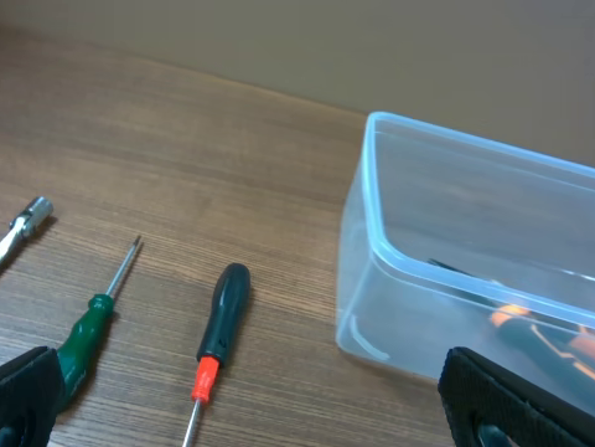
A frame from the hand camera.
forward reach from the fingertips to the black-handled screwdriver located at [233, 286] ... 6.0 in
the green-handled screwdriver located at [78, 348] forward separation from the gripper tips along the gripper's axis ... 3.8 in
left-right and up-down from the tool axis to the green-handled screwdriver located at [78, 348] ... 3.8 in to the left, then 3.4 in down
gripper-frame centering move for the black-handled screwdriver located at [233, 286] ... 0.5 in to the left, then 3.3 in down
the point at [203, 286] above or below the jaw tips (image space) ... above
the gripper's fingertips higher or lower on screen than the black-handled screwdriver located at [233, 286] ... lower
